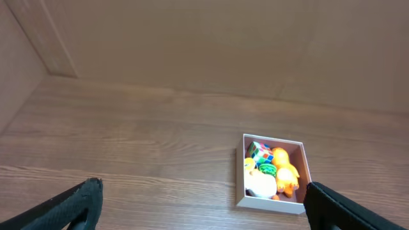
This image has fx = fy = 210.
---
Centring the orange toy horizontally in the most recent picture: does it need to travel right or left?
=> left
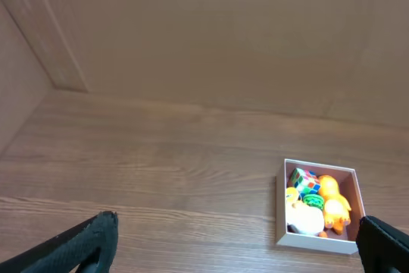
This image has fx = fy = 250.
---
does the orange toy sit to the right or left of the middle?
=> right
